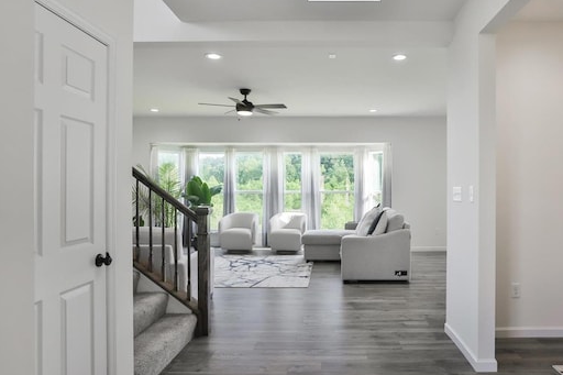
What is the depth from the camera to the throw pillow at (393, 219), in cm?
504.7
